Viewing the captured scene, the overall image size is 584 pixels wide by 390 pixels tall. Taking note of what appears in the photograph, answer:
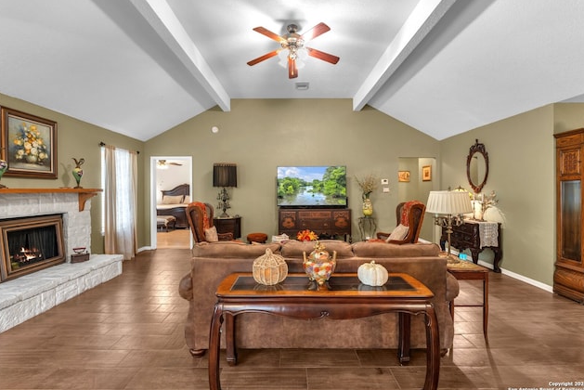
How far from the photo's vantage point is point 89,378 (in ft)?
6.88

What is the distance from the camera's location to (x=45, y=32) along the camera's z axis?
2.91 m

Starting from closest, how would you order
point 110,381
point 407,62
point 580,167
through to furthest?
point 110,381, point 580,167, point 407,62

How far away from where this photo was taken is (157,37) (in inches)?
139

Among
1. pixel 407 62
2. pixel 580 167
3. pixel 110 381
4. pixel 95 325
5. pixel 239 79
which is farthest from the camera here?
pixel 239 79

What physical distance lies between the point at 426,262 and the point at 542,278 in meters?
2.93

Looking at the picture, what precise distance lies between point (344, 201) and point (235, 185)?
7.71 ft

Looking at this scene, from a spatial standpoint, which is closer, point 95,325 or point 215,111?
point 95,325

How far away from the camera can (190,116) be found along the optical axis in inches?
259

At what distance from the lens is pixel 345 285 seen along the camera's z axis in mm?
1920

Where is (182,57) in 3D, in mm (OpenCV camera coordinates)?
(-1347, -1695, 3741)

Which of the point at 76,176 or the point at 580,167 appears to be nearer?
the point at 580,167

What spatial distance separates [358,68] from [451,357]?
13.8 feet

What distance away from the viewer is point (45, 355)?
93.6 inches

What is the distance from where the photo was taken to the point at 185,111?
6.24 m

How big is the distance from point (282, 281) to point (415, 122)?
5513mm

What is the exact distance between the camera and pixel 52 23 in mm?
2854

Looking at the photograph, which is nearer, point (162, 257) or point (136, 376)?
point (136, 376)

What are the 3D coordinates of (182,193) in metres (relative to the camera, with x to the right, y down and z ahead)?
(-3.81, -0.05, 10.60)

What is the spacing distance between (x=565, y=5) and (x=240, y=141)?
5354mm

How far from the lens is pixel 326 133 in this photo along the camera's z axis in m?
6.68

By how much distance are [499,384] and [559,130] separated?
3.46 meters

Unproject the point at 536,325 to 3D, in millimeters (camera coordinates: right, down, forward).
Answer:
(2288, 1223, 2872)
